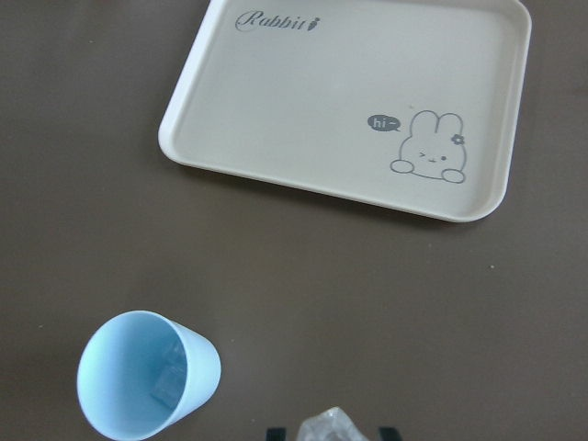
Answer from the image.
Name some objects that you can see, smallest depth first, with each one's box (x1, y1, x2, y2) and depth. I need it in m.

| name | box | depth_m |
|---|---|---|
| light blue cup | [77, 311, 220, 441] | 0.321 |
| white rabbit tray | [159, 0, 531, 221] | 0.374 |

